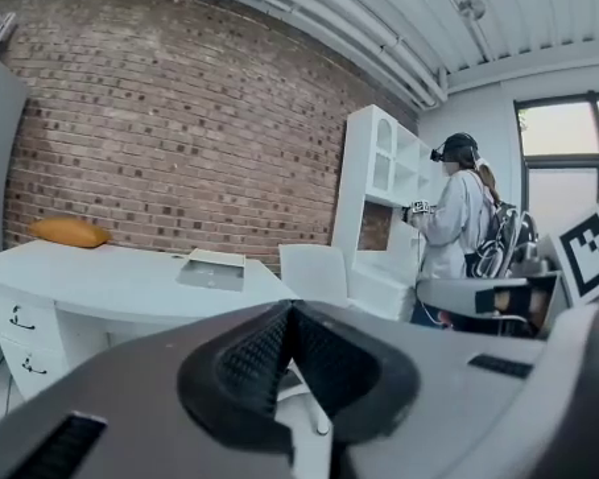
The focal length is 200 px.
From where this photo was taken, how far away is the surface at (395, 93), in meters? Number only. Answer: 1.756
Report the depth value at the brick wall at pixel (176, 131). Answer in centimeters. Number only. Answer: 85.6
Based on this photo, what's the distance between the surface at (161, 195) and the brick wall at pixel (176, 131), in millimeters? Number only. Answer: 368
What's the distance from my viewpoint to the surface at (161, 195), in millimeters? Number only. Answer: 901
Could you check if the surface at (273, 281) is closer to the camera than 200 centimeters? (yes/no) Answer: Yes
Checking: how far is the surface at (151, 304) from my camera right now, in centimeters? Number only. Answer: 50.0
